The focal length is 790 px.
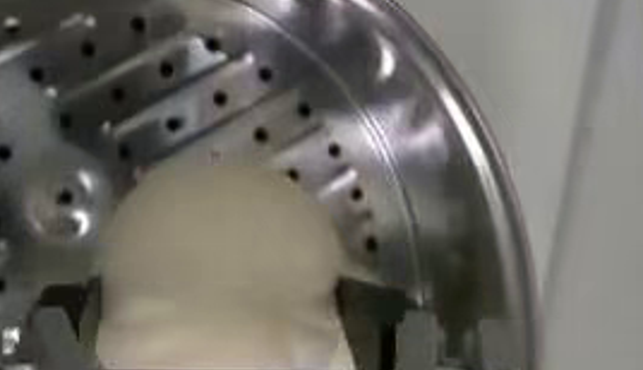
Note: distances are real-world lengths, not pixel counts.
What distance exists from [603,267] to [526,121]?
0.361 ft

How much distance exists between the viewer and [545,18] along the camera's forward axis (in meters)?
0.60

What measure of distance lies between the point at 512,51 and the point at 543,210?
114 millimetres

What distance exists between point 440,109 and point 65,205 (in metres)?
0.15

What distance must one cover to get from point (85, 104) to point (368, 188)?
0.13m

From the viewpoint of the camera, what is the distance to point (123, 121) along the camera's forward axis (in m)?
0.32

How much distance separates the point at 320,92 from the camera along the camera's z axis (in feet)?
1.13

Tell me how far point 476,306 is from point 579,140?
1.070ft

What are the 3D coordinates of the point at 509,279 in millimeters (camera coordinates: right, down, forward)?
(67, 34, 310)

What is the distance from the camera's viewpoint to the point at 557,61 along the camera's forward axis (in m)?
0.60

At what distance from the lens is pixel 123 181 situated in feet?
1.05

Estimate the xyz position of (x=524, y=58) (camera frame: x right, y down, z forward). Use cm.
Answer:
(14.3, -9.2, 59.1)

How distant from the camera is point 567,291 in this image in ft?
1.92

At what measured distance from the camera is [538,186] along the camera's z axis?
59.2 centimetres

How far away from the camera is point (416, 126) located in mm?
323

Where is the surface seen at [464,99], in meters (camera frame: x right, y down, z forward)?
(0.052, -0.032, 0.304)

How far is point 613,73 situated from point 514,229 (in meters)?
0.34

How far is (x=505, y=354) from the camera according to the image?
176 millimetres
